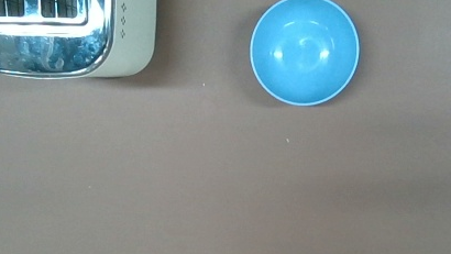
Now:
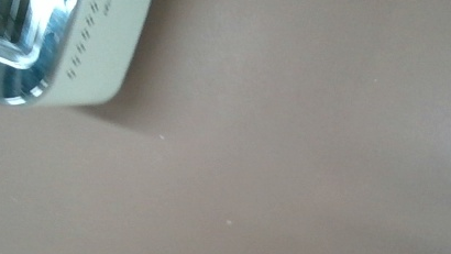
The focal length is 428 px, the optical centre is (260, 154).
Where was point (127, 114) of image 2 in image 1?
[166, 73]
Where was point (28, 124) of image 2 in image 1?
[81, 113]
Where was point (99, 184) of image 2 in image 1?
[162, 144]
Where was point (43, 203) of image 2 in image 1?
[118, 180]
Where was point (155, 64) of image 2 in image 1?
[177, 18]
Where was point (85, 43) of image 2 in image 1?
[125, 2]
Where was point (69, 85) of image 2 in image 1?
[124, 43]
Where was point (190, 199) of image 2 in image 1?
[247, 129]
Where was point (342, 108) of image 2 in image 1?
[354, 0]
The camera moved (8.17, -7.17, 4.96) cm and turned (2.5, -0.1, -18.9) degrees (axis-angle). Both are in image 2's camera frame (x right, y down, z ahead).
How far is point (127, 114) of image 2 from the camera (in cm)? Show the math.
In image 1: (166, 73)
Lens distortion: small
Corrected for the turn = (166, 73) rotated by (-2.5, 0.1, 18.9) degrees = (196, 66)
Parallax in x = 196 - 127 = 69 px
Pixels from centre = 196 - 260 = -64 px
Depth = (focal length * move right - pixels from centre * move ahead) / parallax = (428 * 8.17 - (-64) * 4.96) / 69 = (3496.76 - (-317.44)) / 69 = 3814.2 / 69 = 55.3 cm
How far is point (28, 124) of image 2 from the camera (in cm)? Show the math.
In image 1: (81, 113)
Lens distortion: small
Corrected for the turn = (81, 113) rotated by (-2.5, 0.1, 18.9) degrees = (103, 76)
Parallax in x = 103 - 28 = 75 px
Pixels from centre = 103 - 260 = -157 px
Depth = (focal length * move right - pixels from centre * move ahead) / parallax = (428 * 8.17 - (-157) * 4.96) / 75 = (3496.76 - (-778.72)) / 75 = 4275.48 / 75 = 57.0 cm
